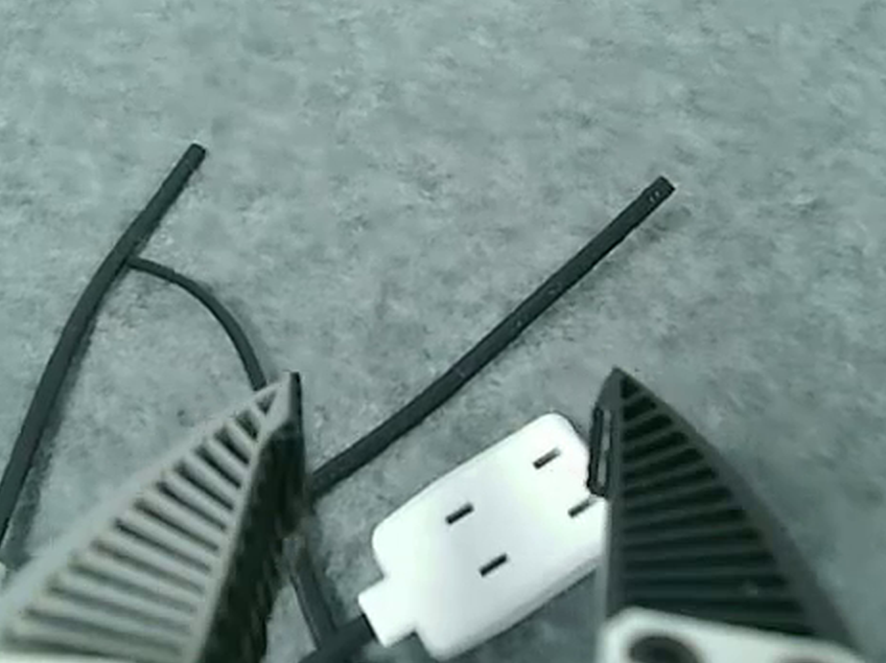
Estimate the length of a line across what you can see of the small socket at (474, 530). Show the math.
Real span ≈ 3.1 cm
Edge pixels: (441, 477), (526, 613)
Apparent span = √((526 − 441)² + (613 − 477)²) = 160 px
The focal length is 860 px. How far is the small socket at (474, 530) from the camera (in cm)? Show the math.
Depth = focal length × real span / apparent span = 860 × 3.1 / 160 = 16.7 cm
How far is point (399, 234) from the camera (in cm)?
24.2
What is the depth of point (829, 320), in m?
0.22
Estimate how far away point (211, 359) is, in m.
0.23
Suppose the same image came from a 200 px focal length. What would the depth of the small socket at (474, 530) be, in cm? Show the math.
Depth = focal length × real span / apparent span = 200 × 3.1 / 160 = 3.9 cm
